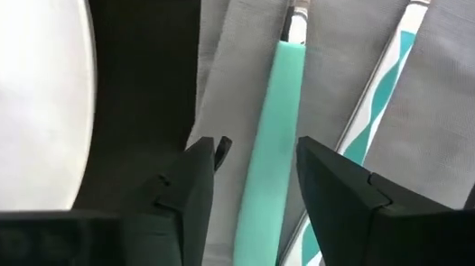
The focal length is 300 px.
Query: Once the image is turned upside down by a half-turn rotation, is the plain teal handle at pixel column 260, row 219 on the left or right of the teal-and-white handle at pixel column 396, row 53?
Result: right
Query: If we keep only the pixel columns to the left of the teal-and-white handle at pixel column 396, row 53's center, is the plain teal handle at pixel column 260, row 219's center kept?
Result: yes
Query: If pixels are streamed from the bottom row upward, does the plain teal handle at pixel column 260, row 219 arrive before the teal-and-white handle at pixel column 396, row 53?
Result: yes
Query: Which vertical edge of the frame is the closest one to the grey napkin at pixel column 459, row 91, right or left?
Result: right
